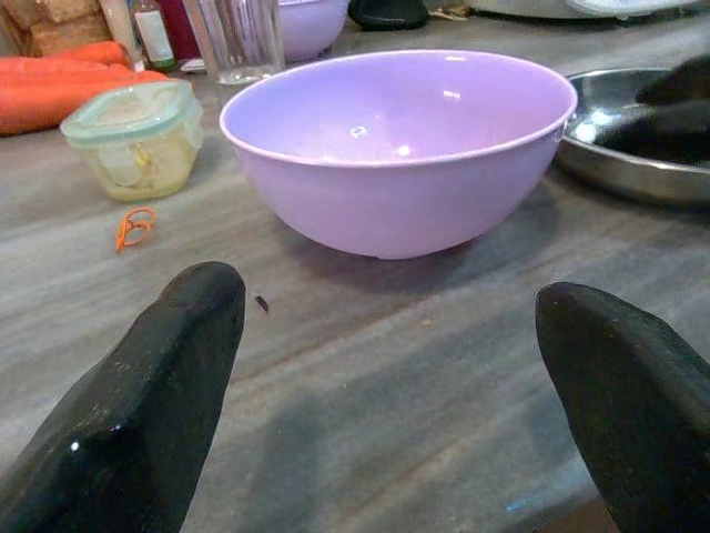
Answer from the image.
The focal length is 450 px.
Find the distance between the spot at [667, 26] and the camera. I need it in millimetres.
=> 482
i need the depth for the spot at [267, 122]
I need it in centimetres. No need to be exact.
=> 21
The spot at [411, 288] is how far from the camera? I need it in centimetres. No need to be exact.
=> 18
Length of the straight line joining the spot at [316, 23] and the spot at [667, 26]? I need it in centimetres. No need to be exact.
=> 38
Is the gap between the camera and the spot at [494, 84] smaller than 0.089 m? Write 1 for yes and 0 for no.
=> 0
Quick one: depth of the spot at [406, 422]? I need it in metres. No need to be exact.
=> 0.13
